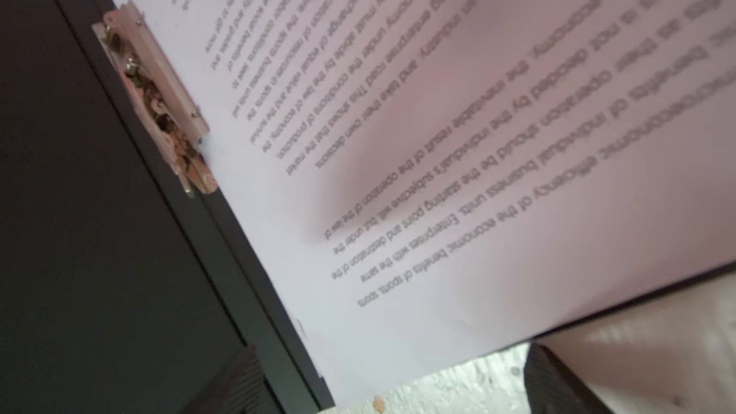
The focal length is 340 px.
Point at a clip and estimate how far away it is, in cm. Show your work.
Pixel: (167, 113)
Endpoints: (108, 12), (214, 190)
Span in pixels = √((214 - 108)² + (190 - 12)²) = 207 px
True span ≈ 10.2 cm
Depth = focal length × true span / span in pixels = 340 × 10.2 / 207 = 16.8 cm
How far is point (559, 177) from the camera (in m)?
0.084
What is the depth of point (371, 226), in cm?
11.7
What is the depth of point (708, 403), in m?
0.078
